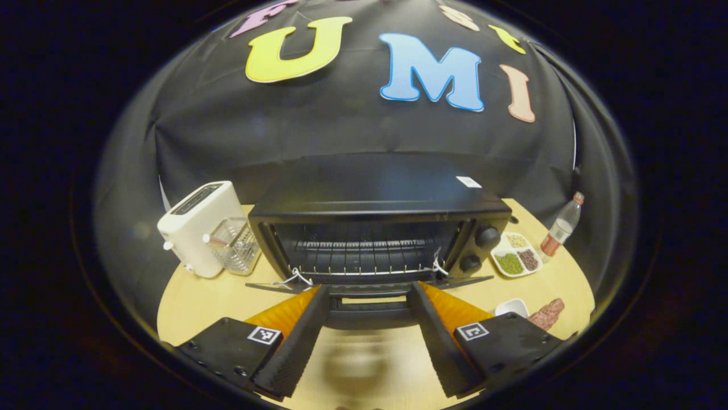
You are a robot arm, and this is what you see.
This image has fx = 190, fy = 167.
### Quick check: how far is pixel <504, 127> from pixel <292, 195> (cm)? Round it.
69 cm

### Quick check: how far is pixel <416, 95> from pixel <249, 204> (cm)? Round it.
68 cm

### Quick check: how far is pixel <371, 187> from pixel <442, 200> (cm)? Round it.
9 cm

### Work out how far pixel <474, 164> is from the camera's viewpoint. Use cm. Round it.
52 cm

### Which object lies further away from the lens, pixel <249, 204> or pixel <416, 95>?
pixel <249, 204>

